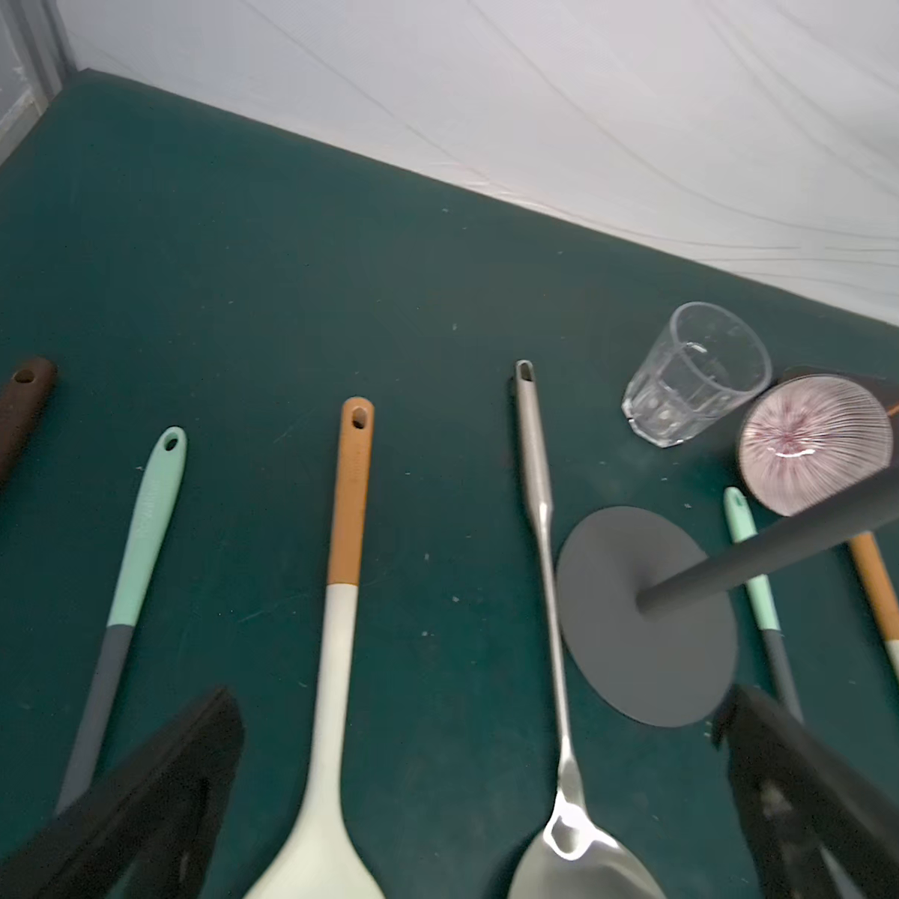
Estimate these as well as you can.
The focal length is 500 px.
<question>Is the wooden handle @ (356, 416) right of the gripper or left of it?</question>
<answer>Left.</answer>
<question>How far is the white spatula @ (317, 869) from where the fingertips are?</question>
<answer>Roughly 8.2 inches.</answer>
<question>Report the distance the wooden handle @ (356, 416) lies ahead of the fingertips along the gripper's heading.</question>
<answer>Roughly 10.1 inches.</answer>
